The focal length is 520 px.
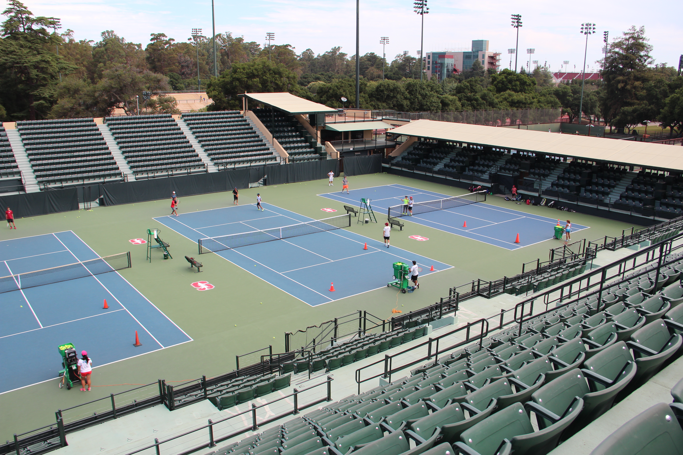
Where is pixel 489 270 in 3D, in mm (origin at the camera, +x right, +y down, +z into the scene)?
(7270, 2090, 25422)

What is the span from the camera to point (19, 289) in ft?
74.5

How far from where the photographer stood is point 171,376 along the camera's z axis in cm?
1619

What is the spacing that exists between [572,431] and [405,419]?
7.39 feet

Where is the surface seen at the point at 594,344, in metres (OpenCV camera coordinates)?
(3.64, 1.69, 7.46)

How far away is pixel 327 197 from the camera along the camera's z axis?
41438 mm

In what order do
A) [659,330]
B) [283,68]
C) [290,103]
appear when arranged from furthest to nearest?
[283,68], [290,103], [659,330]

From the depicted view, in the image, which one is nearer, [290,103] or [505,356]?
[505,356]

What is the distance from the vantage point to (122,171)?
4122 cm

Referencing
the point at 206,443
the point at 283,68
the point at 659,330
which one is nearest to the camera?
the point at 659,330

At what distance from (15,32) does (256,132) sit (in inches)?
1402

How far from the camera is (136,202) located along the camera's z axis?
128 feet

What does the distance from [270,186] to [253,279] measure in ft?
73.6

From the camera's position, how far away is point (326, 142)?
53438 millimetres

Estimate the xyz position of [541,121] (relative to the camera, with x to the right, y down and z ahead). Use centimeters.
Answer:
(2940, -1557, 7619)

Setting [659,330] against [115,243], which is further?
[115,243]

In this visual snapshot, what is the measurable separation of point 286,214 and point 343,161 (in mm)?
16224

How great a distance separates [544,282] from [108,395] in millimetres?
16241

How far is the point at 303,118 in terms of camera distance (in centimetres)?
5475

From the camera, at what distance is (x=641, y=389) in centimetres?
589

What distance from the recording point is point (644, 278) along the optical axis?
1284 cm

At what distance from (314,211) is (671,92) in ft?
205
